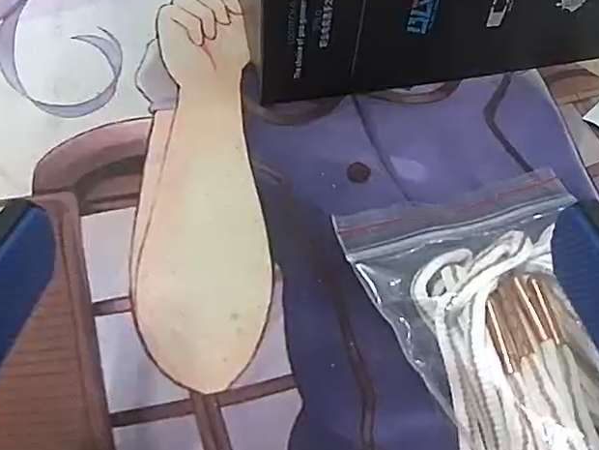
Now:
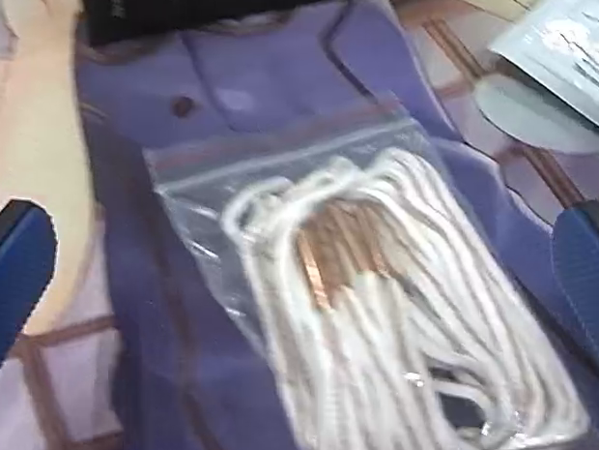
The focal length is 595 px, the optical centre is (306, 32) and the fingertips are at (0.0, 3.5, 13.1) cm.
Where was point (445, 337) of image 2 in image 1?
out of view
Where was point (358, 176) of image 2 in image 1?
[533, 250]
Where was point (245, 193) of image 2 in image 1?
[433, 262]
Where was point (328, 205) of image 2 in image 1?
[511, 277]
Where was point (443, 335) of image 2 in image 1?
out of view
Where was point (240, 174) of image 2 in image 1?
[421, 244]
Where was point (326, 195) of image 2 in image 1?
[508, 268]
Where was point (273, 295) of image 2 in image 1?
[464, 360]
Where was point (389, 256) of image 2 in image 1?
[562, 325]
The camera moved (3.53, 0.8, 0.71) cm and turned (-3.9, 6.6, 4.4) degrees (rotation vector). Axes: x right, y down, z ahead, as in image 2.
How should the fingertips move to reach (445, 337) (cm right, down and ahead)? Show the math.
Match in image 1: out of view, so can't triangulate
Depth by eye ≈ 11.3 cm
Right of the camera ≈ 3.0 cm
Down from the camera ≈ 6.5 cm
Offset = (right, down, depth) − fingertips = (3.0, 6.5, 11.3) − (0.0, 3.5, 13.1) = (3.0, 3.0, -1.8) cm
Between the fingers? no
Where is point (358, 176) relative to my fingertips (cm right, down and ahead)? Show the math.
Match in image 1: (533, 250)
Lens distortion: too large to triangulate
Depth by eye ≈ 15.1 cm
Right of the camera = (x − centre x) × depth ÷ focal length = (358 − 306) × 15.1 ÷ 595 = 1.3 cm
Down from the camera = (y − centre y) × depth ÷ focal length = (176 − 32) × 15.1 ÷ 595 = 3.7 cm
Offset = (right, down, depth) − fingertips = (1.3, 3.7, 15.1) − (0.0, 3.5, 13.1) = (1.3, 0.2, 2.0) cm
Between the fingers? no
